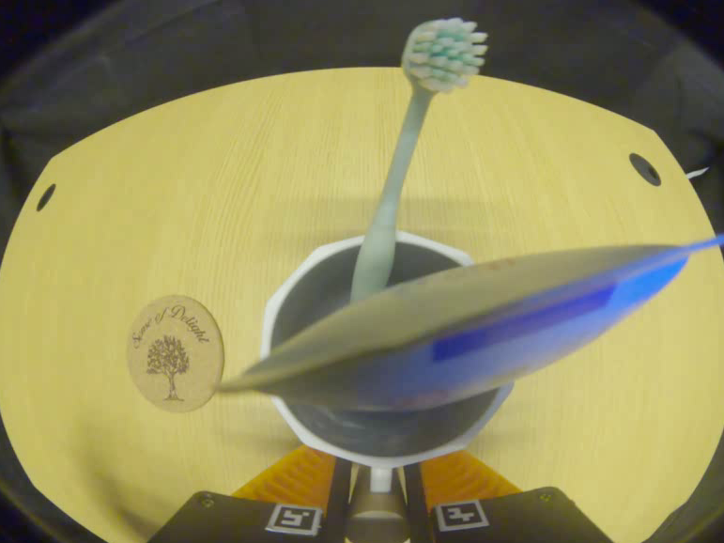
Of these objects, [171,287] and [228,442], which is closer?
[228,442]

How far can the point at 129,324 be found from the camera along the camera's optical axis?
0.186m

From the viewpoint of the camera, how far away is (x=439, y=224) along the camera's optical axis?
206 millimetres

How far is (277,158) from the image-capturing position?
23.9 centimetres

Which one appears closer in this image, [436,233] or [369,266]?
[369,266]

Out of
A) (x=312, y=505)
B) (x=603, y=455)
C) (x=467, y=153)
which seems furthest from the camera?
(x=467, y=153)

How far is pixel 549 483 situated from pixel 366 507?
0.168 m

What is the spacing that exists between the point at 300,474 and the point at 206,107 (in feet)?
1.374

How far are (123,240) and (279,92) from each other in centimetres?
24.6

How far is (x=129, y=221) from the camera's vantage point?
0.738ft

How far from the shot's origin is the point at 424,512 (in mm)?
60

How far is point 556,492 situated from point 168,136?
447mm

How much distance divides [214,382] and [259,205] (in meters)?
0.149

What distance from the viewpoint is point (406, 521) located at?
0.192 feet

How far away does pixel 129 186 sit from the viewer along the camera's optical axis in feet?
0.802

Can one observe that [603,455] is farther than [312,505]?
Yes

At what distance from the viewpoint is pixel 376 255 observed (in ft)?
0.320

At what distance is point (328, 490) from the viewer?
0.247 feet

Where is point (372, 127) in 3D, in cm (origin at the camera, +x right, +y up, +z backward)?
(0.8, 15.1, -25.0)

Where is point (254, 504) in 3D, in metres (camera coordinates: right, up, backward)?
(-0.032, -0.074, -0.058)

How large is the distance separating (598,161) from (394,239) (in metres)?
0.308

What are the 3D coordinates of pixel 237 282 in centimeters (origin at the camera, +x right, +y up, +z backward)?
(-8.6, -0.7, -19.6)

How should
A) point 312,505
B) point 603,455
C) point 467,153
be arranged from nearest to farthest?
point 312,505 < point 603,455 < point 467,153
